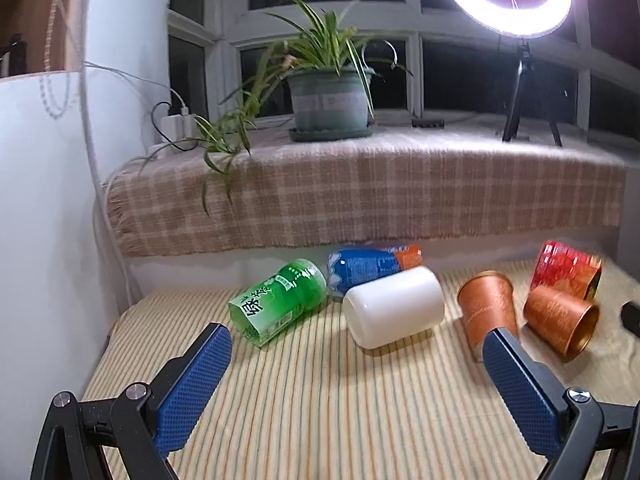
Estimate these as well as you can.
1. If someone meant to list the green cup @ (279, 302) and the red cup @ (568, 268) from right to left but mistakenly went left to right, which would they name first, the red cup @ (568, 268) or the green cup @ (279, 302)?
the green cup
2. Suppose the green cup @ (279, 302) and the white cup @ (393, 307) swapped spots. In the image, which side of the white cup @ (393, 307) would the green cup @ (279, 302) then be on: right or left?
right
3. Reading the image from right to left, which do you come to first, the red cup @ (568, 268) or the white cup @ (393, 307)?
the red cup
